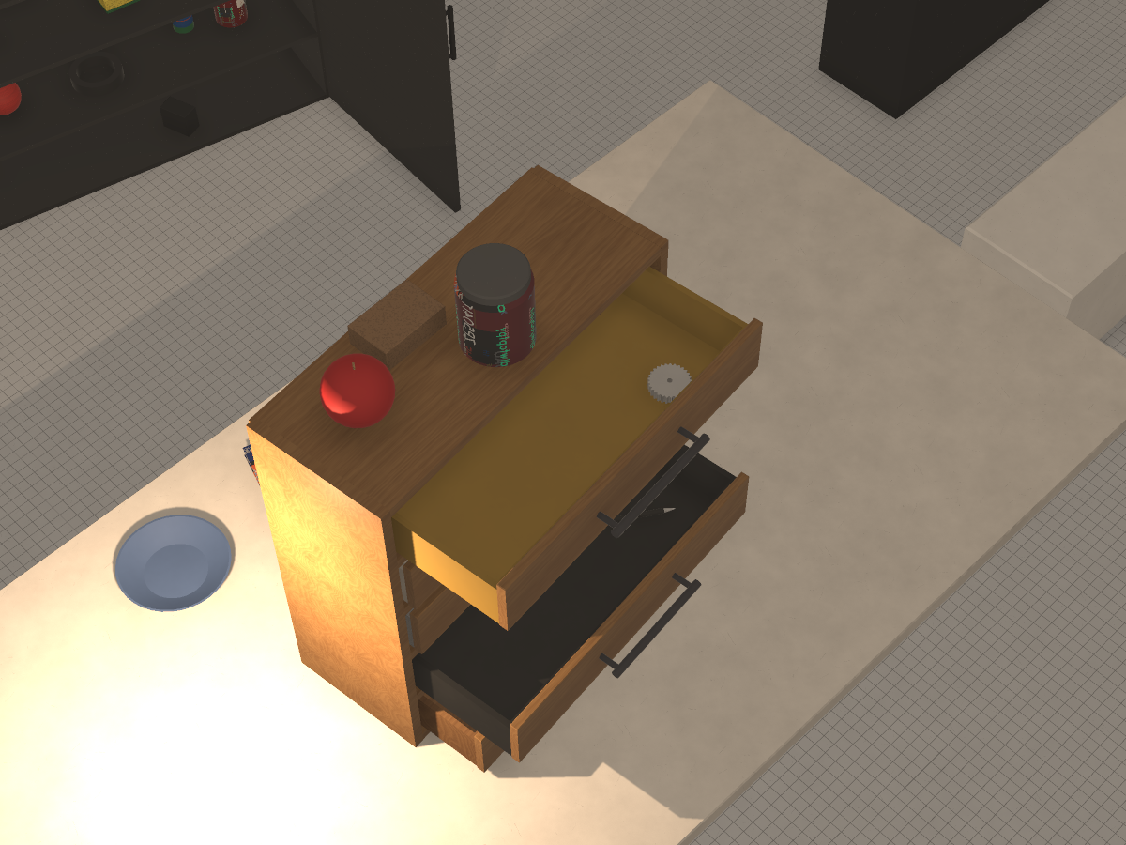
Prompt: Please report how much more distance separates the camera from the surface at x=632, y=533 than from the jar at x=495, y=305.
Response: 0.43 m

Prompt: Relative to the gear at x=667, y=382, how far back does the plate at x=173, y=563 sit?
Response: 0.37 m

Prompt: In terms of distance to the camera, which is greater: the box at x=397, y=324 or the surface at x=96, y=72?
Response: the surface at x=96, y=72

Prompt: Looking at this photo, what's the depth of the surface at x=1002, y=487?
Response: 2.71 m

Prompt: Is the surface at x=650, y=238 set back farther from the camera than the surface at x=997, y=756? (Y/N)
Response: N

